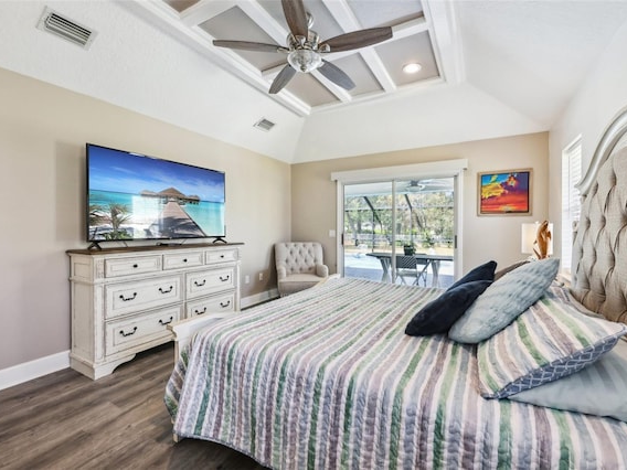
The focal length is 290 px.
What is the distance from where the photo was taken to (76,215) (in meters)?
2.69

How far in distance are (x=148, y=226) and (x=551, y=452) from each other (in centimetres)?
338

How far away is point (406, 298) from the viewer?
221cm

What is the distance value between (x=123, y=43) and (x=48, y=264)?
78.2 inches

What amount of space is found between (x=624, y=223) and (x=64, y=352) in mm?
4030

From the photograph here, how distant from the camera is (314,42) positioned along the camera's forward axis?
203cm

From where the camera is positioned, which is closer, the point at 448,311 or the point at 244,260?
the point at 448,311

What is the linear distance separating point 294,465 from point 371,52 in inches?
125

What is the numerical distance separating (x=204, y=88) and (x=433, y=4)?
2386mm

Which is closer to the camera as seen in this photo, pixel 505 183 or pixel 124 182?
pixel 124 182

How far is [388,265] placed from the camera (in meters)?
4.76

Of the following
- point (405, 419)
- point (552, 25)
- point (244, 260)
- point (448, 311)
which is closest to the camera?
point (405, 419)

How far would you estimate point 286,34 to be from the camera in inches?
101

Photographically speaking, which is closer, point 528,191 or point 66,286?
point 66,286

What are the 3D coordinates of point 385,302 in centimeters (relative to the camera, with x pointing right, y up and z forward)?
(53, -50, 210)

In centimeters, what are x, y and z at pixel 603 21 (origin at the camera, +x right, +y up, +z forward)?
(164, 121, 159)

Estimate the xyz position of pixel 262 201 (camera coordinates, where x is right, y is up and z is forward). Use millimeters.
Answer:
(-837, 552, 4796)

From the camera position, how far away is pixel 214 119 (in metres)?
3.71

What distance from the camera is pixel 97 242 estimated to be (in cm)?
276

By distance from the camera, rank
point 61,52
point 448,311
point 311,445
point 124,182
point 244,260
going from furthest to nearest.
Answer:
point 244,260, point 124,182, point 61,52, point 448,311, point 311,445

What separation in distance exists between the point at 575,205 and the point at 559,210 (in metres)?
0.41

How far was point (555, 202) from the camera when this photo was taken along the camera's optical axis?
123 inches

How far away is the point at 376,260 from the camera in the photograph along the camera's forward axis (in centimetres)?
489
